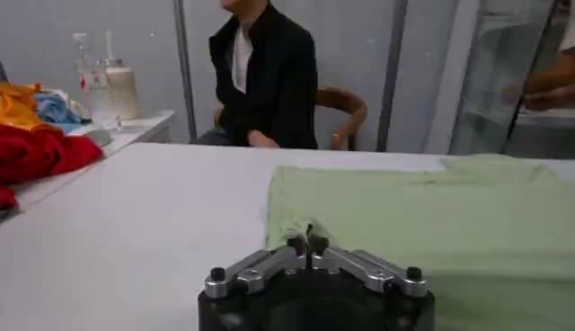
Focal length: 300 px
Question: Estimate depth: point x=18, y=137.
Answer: 0.52 metres

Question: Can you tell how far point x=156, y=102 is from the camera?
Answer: 1.96 metres

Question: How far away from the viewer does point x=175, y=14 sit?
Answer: 1.72 metres

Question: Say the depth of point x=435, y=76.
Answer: 1.74 metres

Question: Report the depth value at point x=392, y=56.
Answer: 1.72 metres

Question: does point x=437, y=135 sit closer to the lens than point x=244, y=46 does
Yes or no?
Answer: no

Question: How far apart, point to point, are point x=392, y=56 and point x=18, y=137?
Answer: 1.72 metres

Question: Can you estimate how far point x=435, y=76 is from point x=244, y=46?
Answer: 1.26 metres

